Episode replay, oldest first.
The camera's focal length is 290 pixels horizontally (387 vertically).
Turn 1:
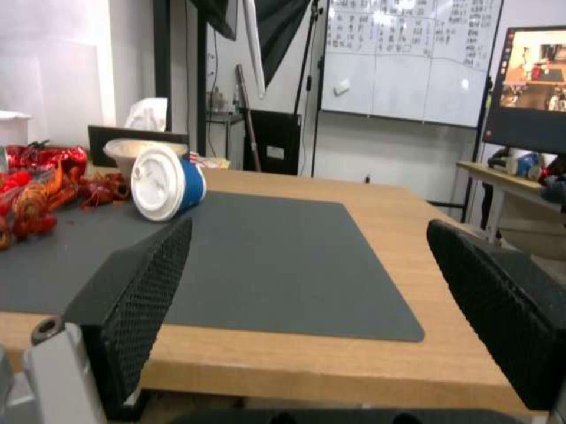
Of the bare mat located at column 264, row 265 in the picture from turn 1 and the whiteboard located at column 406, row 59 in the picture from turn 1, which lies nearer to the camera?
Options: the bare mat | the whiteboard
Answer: the bare mat
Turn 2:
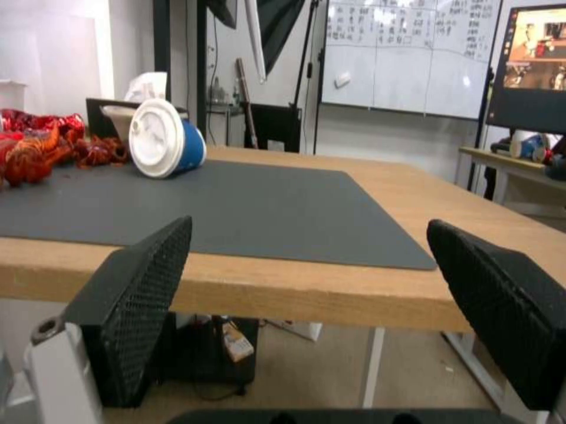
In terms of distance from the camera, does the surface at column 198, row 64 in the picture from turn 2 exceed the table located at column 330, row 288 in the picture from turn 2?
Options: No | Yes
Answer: Yes
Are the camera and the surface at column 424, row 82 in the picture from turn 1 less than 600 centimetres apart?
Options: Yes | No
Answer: Yes
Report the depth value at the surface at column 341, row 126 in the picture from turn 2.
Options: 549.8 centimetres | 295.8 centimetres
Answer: 295.8 centimetres
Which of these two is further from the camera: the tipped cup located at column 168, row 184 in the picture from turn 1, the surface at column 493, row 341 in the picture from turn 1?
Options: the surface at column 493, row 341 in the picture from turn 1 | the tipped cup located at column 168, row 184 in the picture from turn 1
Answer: the tipped cup located at column 168, row 184 in the picture from turn 1
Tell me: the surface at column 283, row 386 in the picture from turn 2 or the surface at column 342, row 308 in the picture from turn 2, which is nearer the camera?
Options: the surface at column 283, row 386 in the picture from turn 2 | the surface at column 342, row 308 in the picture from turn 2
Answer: the surface at column 342, row 308 in the picture from turn 2
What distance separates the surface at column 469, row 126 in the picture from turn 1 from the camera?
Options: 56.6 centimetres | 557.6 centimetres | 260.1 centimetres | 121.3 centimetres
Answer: 260.1 centimetres
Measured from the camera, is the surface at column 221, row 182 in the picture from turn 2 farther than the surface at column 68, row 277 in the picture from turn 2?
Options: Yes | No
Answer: Yes
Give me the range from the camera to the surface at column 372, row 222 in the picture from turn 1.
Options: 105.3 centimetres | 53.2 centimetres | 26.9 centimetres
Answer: 53.2 centimetres
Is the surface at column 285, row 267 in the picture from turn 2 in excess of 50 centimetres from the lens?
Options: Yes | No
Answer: No
